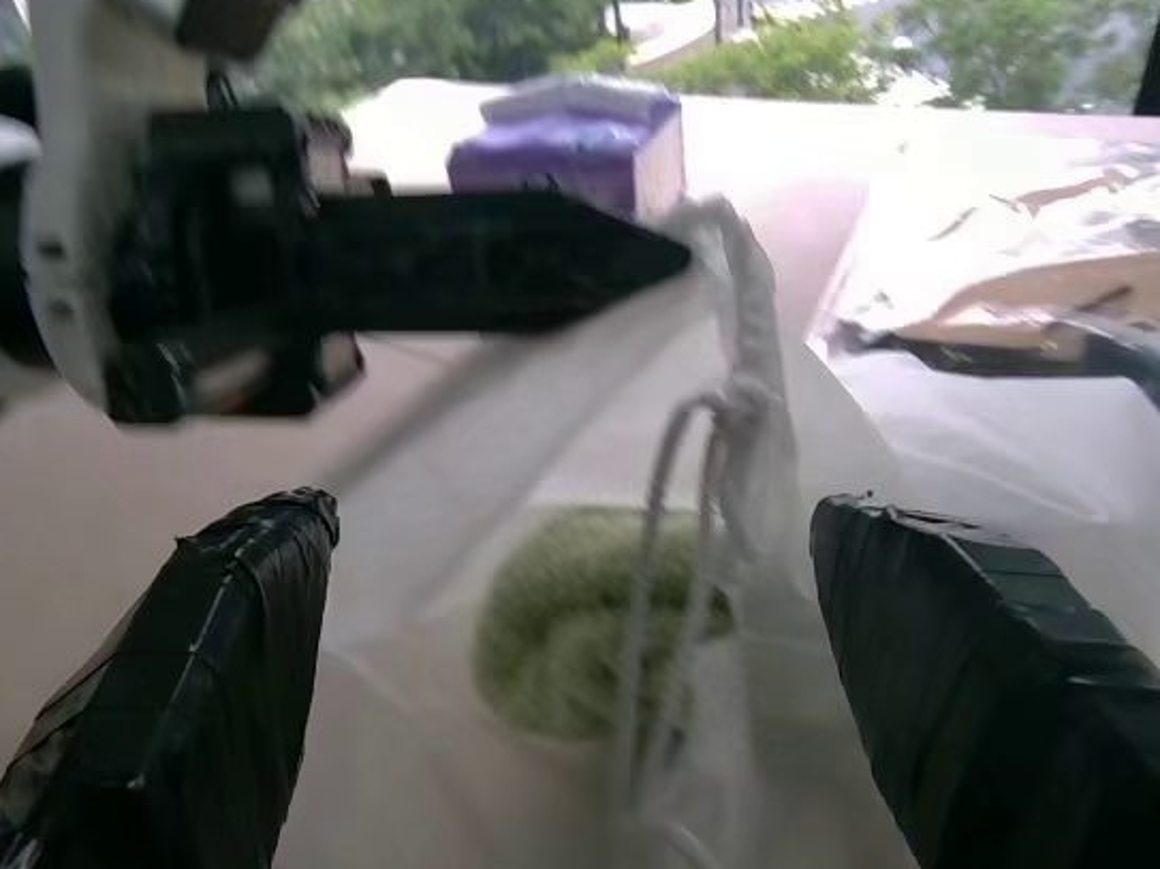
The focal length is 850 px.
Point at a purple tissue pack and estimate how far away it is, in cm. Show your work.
Pixel: (594, 137)
Edge pixels: (485, 127), (681, 157)
Span in pixels = √((681 - 485)² + (157 - 127)²) = 198 px
Actual span ≈ 11.7 cm
Distance = focal length × actual span / span in pixels = 850 × 11.7 / 198 = 50.2 cm
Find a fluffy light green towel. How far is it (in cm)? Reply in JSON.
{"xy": [547, 618], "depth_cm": 22.1}
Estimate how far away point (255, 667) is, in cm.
7.2
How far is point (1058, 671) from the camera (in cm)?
6.1
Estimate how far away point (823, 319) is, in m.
0.390
